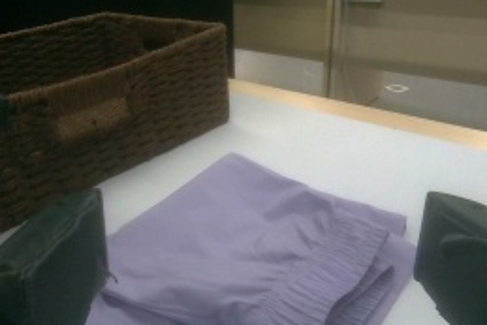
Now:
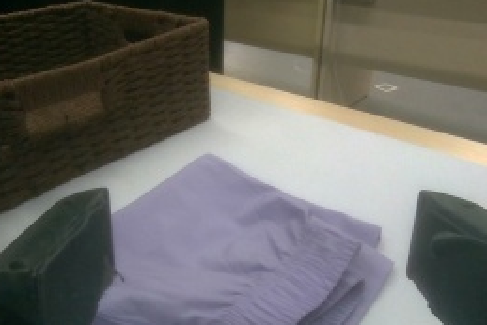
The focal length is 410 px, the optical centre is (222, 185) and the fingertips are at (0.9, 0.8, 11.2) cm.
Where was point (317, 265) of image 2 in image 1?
[347, 252]
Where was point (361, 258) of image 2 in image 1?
[389, 246]
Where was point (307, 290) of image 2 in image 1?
[340, 275]
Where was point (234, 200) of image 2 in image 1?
[260, 195]
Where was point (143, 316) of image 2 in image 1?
[182, 304]
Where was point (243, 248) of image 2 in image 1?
[273, 240]
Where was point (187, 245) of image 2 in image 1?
[218, 238]
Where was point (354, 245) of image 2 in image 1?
[382, 232]
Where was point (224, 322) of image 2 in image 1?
[263, 306]
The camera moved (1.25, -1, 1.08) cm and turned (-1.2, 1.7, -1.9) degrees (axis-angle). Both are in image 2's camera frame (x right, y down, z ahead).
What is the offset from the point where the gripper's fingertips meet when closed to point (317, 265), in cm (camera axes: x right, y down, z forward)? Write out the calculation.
In image 1: (347, 252)
Lens distortion: small
Corrected for the turn = (347, 252) rotated by (1.2, -1.7, 1.9) degrees = (331, 247)
Shift in y = 247 - 265 = -18 px
Pixels from centre = 247 - 185 = 62 px
Depth = (focal length * move down - pixels from centre * move ahead) / shift = (410 * (-1) - 62 * 1.08) / (-18) = (-410 - 66.96) / (-18) = -476.96 / (-18) = 26.5 cm
Right of the camera = (x - centre x) * depth / focal length = (317 - 222) * 26.5 / 410 = 6.1 cm
Down from the camera = (y - centre y) * depth / focal length = (265 - 185) * 26.5 / 410 = 5.2 cm
Offset = (right, down, depth) - fingertips = (6.1, 5.2, 26.5) - (0.9, 0.8, 11.2) = (5.2, 4.4, 15.3) cm
Is that point where the fingertips would close? no
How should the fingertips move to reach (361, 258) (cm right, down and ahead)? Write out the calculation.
In image 1: (389, 246)
Lens distortion: small
Corrected for the turn = (389, 246) rotated by (1.2, -1.7, 1.9) degrees = (373, 242)
Shift in y = 242 - 258 = -16 px
Pixels from centre = 242 - 185 = 57 px
Depth = (focal length * move down - pixels from centre * move ahead) / shift = (410 * (-1) - 57 * 1.08) / (-16) = (-410 - 61.56) / (-16) = -471.56 / (-16) = 29.5 cm
Right of the camera = (x - centre x) * depth / focal length = (361 - 222) * 29.5 / 410 = 10.0 cm
Down from the camera = (y - centre y) * depth / focal length = (258 - 185) * 29.5 / 410 = 5.3 cm
Offset = (right, down, depth) - fingertips = (10.0, 5.3, 29.5) - (0.9, 0.8, 11.2) = (9.1, 4.5, 18.3) cm
Is that point where the fingertips would close? no
